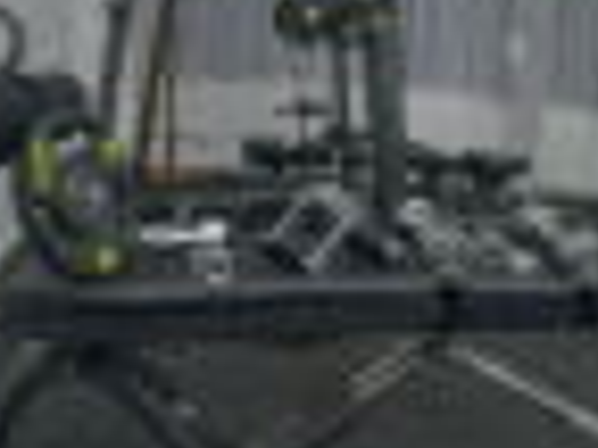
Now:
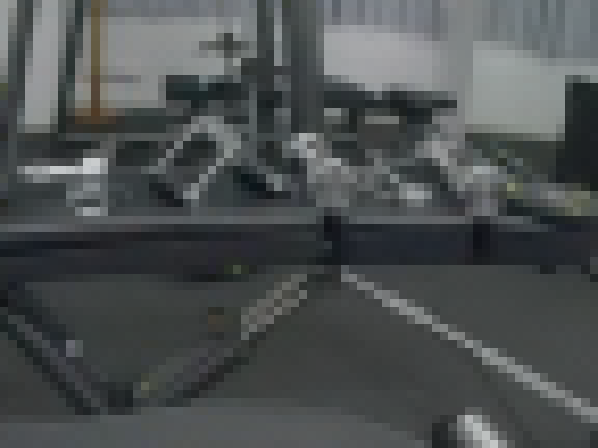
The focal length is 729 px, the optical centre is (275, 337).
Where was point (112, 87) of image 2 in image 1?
[185, 147]
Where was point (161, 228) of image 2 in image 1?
[284, 294]
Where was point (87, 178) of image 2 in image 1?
[207, 243]
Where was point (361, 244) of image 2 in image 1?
[474, 311]
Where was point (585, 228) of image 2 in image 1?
out of view
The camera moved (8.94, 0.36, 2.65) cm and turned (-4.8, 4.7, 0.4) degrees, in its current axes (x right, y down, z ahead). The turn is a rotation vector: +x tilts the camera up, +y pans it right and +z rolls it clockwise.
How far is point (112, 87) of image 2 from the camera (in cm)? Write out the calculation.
Match in image 1: (185, 147)
Lens distortion: too large to triangulate
Estimated depth ~ 474.0 cm
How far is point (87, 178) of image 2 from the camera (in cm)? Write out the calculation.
Match in image 1: (207, 243)
Lens distortion: too large to triangulate
Estimated depth ~ 107.5 cm
